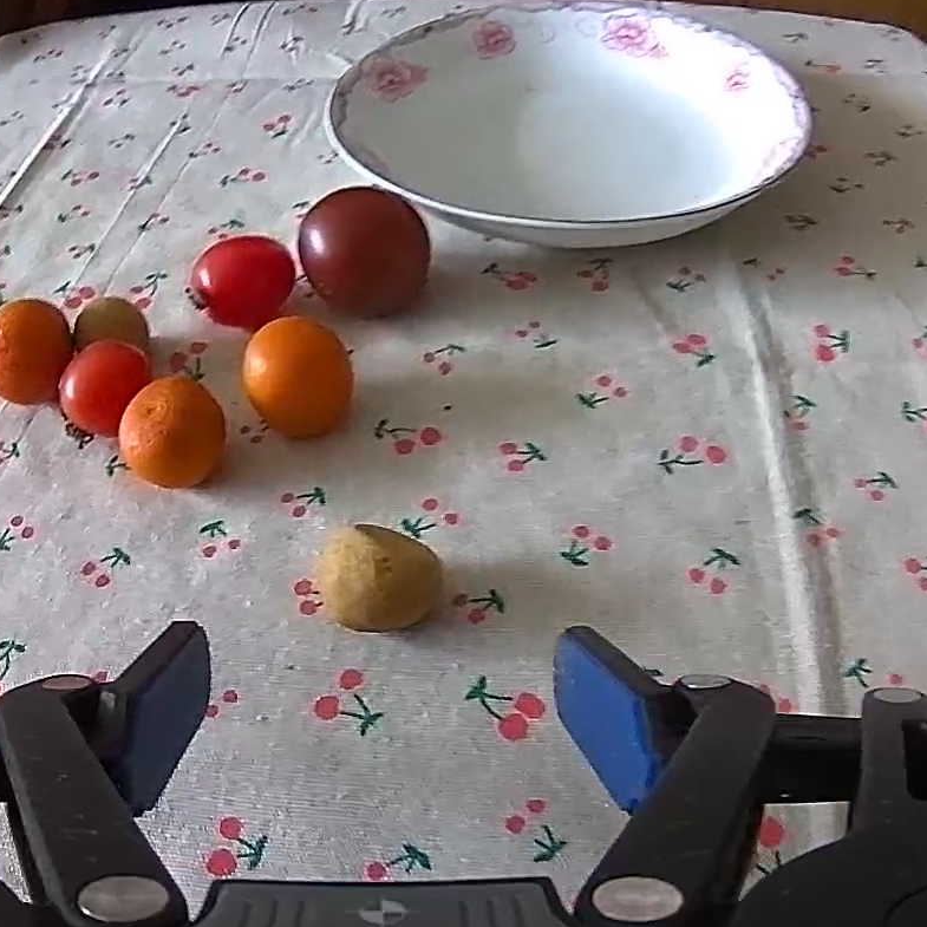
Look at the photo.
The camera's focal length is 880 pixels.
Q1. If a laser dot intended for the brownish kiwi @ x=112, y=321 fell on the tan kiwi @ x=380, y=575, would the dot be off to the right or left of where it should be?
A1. right

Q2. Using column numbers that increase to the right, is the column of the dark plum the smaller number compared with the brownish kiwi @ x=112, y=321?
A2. no

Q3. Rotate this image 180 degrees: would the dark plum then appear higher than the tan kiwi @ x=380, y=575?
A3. no

